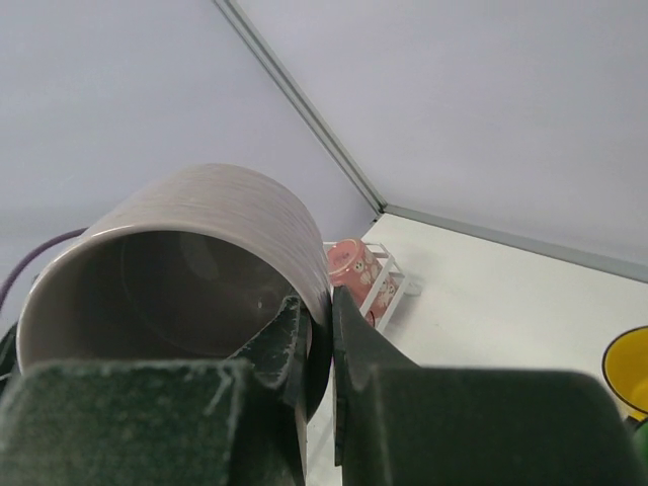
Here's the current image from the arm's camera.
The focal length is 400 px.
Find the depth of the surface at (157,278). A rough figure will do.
7 inches.
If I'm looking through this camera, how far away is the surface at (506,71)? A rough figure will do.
17 inches.
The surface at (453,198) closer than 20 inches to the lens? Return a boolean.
False
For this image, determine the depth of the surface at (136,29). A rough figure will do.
28 inches.
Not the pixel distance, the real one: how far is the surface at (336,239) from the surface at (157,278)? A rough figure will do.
33 inches.
